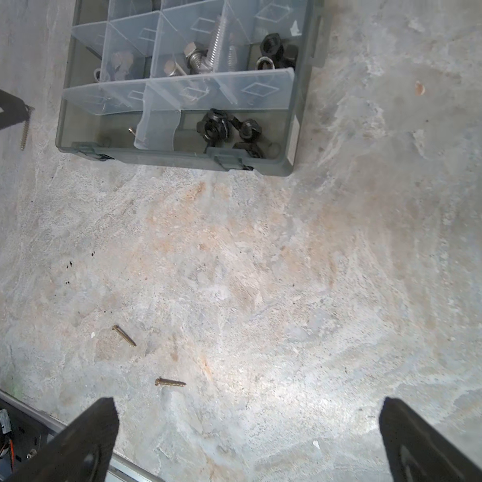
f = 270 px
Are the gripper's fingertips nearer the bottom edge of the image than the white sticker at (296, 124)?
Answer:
yes
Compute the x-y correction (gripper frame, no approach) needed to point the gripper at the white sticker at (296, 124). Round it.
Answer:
right: 5 cm; up: 8 cm
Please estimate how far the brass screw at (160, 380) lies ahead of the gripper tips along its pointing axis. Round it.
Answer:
17 cm
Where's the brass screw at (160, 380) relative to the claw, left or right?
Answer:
left
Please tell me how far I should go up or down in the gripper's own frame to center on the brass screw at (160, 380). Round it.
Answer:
down: 18 cm
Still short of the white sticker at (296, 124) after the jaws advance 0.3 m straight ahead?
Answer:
no
